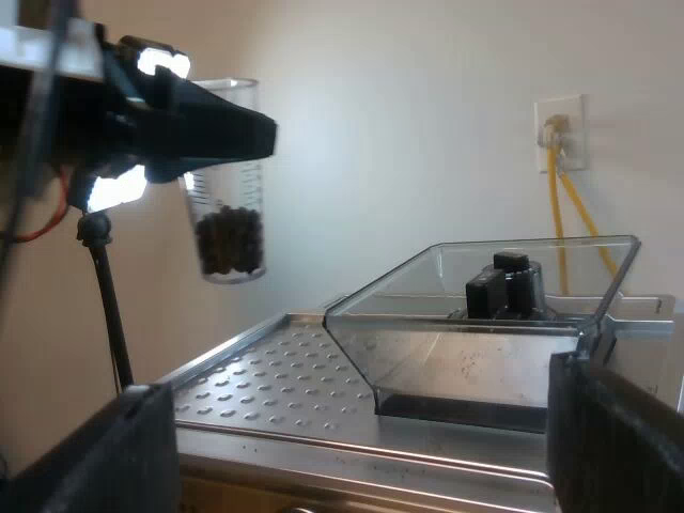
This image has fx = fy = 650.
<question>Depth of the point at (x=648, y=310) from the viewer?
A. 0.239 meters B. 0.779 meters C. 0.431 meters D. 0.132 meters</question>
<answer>C</answer>
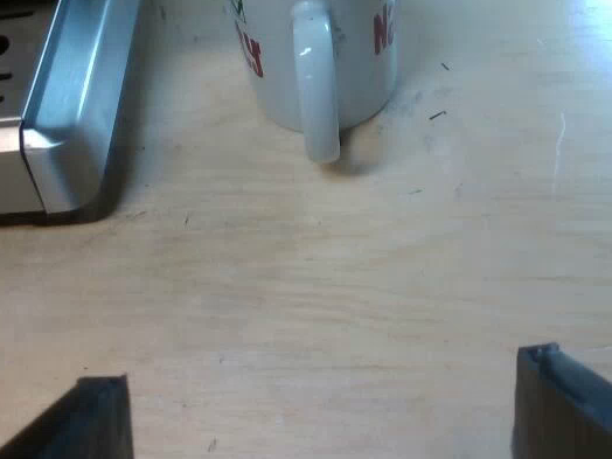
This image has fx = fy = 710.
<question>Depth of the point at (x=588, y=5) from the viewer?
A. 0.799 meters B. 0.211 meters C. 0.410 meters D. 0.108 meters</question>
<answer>C</answer>
